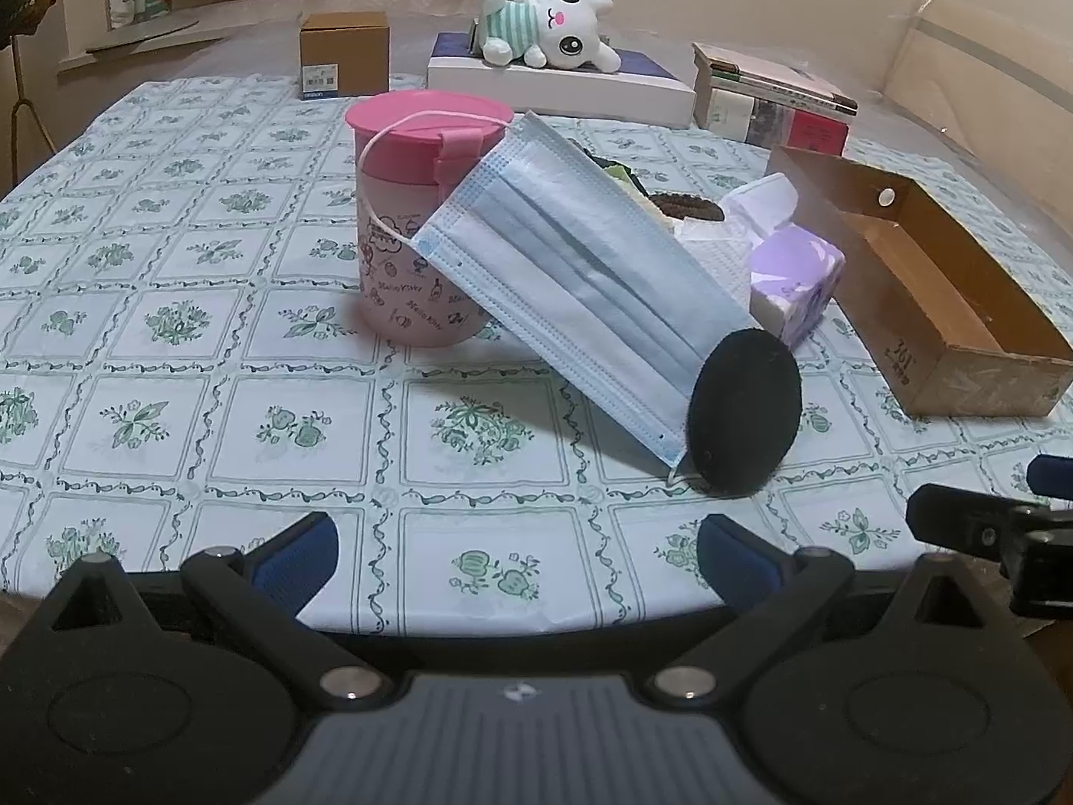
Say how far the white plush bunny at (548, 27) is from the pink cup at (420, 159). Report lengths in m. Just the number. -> 0.499
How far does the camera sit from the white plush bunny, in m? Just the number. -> 0.620
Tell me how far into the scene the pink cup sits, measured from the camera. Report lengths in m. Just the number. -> 0.262
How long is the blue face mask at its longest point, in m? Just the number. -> 0.154
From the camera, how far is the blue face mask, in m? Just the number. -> 0.273
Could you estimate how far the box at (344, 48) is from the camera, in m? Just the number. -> 0.636
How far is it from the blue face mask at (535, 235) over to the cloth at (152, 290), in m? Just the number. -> 0.281
